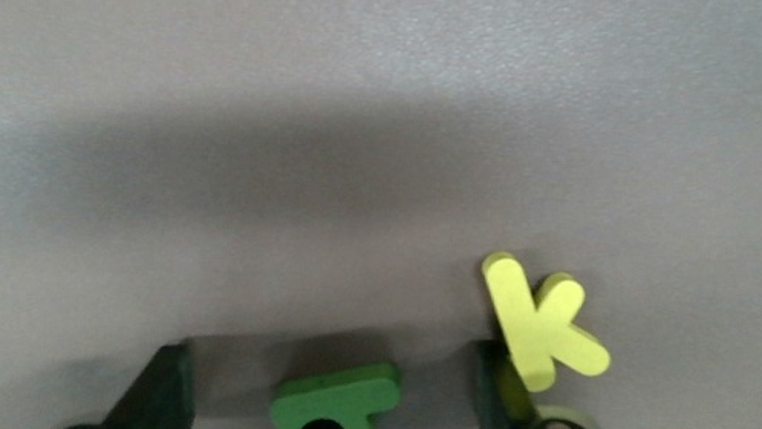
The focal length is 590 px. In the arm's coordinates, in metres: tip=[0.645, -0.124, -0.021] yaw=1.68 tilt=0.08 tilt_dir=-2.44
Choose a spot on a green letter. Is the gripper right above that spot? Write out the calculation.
Green letter: at (331, 423)
Where the gripper would land: (333, 362)
Offset right in the image ~ 0.001 m
Offset up in the image ~ -0.011 m
Image right, in the arm's axes = (cos(yaw), sin(yaw)) = (cos(1.68), sin(1.68)) = (-0.109, 0.994)
Image up, in the arm's axes = (-sin(yaw), cos(yaw)) = (-0.994, -0.109)
Move = offset right * image right + offset up * image up = 0.001 * (-0.109, 0.994) + (-0.011) * (-0.994, -0.109) = (0.011, 0.002) m
New position = tip + move = (0.645, -0.124) + (0.011, 0.002) = (0.656, -0.122) m
Length of the move = sqrt(0.011**2 + 0.002**2) = 0.011 m
Lined up (within 0.02 m)? 0.011 < 0.02, so yes
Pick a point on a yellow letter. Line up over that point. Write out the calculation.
Yellow letter: at (545, 325)
Where the gripper would land: (333, 362)
Offset right in the image ~ 0.053 m
Offset up in the image ~ 0.017 m
Image right, in the arm's axes = (cos(yaw), sin(yaw)) = (cos(1.68), sin(1.68)) = (-0.109, 0.994)
Image up, in the arm's axes = (-sin(yaw), cos(yaw)) = (-0.994, -0.109)
Move = offset right * image right + offset up * image up = 0.053 * (-0.109, 0.994) + 0.017 * (-0.994, -0.109) = (-0.023, 0.051) m
New position = tip + move = (0.645, -0.124) + (-0.023, 0.051) = (0.622, -0.073) m
Length of the move = sqrt((-0.023)**2 + 0.051**2) = 0.056 m
Lined up before the move (within 0.02 m)? 0.056 >= 0.02, so no
